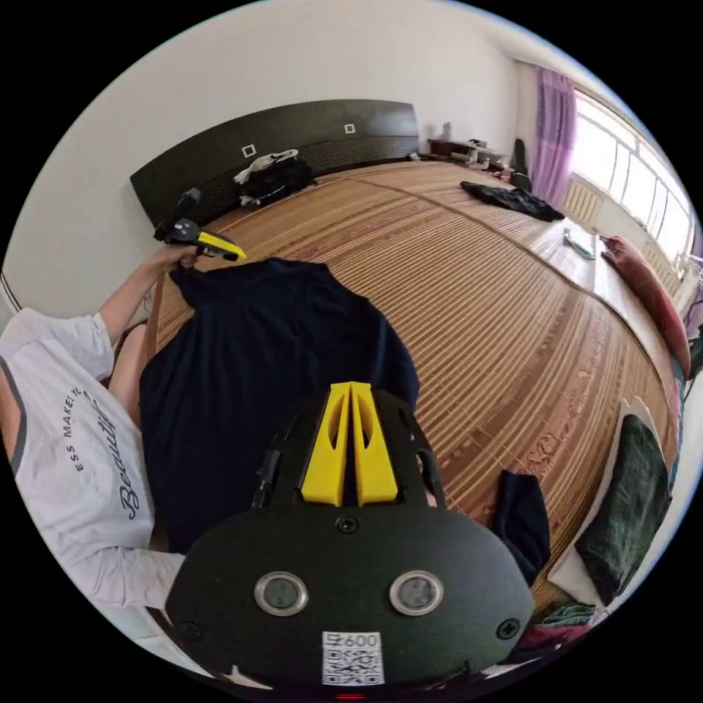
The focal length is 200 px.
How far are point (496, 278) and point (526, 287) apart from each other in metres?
0.091

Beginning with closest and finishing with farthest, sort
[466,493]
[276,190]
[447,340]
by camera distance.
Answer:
1. [466,493]
2. [447,340]
3. [276,190]

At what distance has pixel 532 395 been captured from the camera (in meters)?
0.284

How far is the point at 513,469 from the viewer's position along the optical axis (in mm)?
230

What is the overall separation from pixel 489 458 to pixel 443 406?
113mm

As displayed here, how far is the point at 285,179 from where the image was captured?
827 millimetres

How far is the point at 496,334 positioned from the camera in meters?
0.362

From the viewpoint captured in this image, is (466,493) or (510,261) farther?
(510,261)

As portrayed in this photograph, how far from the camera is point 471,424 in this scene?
286mm

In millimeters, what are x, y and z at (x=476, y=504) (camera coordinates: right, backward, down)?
(176, -218, 206)

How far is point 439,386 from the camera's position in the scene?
0.328 m

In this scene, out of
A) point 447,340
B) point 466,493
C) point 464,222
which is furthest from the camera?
point 464,222

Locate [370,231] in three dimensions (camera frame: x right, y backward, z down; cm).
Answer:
(6.0, -60.1, -42.3)

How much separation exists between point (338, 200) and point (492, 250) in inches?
27.76

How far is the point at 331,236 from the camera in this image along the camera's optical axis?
0.608 m

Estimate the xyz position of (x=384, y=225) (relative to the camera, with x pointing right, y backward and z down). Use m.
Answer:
(0.108, -0.614, -0.459)

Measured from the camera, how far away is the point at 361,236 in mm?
586

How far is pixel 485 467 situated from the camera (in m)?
0.244

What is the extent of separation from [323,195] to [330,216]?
32.6 cm

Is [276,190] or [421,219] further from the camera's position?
[276,190]

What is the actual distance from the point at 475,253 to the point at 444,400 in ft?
1.546

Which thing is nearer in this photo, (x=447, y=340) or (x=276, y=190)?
(x=447, y=340)

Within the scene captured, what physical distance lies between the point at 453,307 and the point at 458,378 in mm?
168
